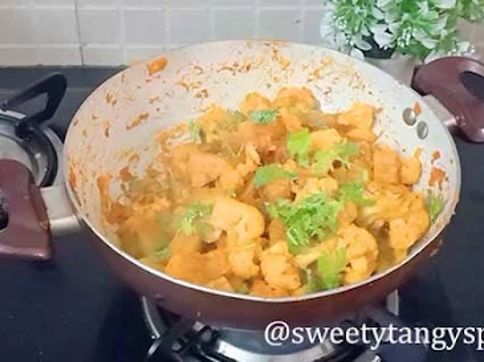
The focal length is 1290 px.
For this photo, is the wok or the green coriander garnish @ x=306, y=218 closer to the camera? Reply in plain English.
Closer: the green coriander garnish

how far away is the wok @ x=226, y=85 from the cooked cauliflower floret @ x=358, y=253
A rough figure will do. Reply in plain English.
My estimate is 21 centimeters.

